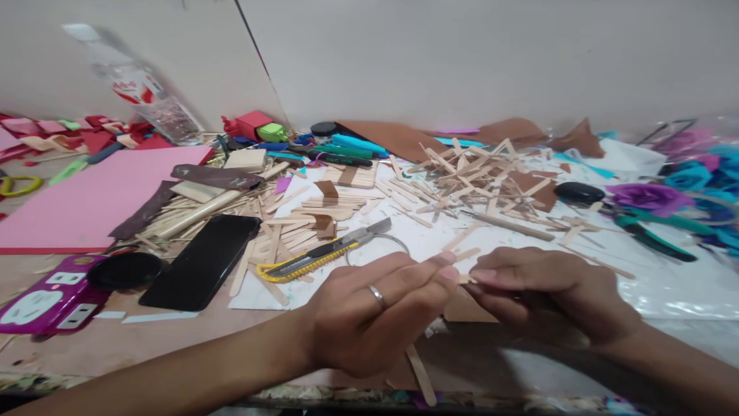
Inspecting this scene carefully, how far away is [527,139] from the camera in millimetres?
401

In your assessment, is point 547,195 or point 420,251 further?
point 547,195

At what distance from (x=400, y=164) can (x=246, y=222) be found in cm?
29.5

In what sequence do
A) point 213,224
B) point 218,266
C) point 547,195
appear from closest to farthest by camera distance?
1. point 218,266
2. point 213,224
3. point 547,195

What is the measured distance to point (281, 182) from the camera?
38.4cm

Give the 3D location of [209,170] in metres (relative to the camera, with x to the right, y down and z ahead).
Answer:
(-0.283, -0.086, 0.379)

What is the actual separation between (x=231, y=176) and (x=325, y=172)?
0.164 metres

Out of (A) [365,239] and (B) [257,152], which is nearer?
(A) [365,239]

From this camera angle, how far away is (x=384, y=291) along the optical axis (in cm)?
10.7

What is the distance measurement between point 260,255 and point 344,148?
0.990 ft

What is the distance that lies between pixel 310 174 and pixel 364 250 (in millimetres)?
223

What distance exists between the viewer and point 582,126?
389 millimetres

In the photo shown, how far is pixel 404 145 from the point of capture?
419 mm

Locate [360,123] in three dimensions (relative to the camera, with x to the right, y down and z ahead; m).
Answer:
(-0.019, -0.230, 0.440)

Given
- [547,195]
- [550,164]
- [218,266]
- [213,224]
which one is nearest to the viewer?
[218,266]

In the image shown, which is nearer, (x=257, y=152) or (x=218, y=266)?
(x=218, y=266)

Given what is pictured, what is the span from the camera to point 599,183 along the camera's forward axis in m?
0.357

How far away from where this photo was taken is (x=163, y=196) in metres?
0.354

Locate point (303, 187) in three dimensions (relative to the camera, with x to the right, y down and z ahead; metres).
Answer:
(-0.114, -0.047, 0.366)

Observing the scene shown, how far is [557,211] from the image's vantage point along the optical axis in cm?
31.9

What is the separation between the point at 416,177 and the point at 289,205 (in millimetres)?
232

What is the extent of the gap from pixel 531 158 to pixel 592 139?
0.106 metres

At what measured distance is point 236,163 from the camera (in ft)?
1.329
